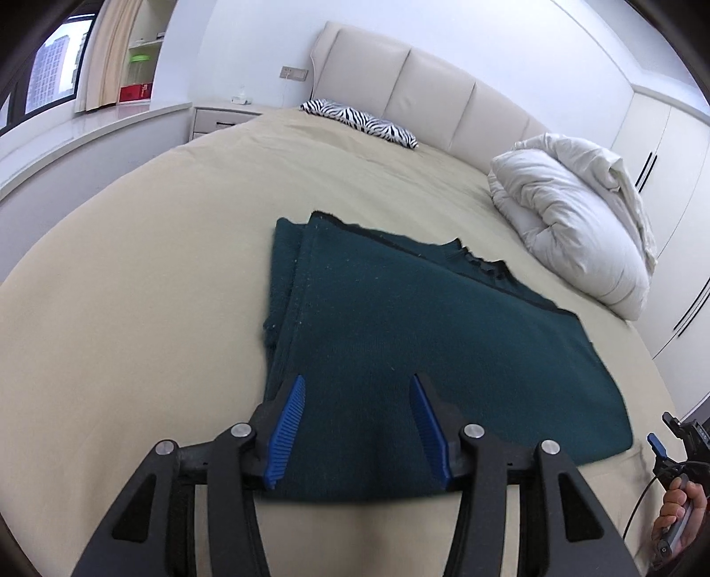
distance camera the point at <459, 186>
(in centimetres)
80.4
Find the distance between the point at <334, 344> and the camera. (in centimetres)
16.3
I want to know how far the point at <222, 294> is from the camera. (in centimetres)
17.0
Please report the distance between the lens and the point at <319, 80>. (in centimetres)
114.5
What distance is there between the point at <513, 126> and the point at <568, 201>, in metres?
1.248
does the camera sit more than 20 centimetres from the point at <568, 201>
Yes
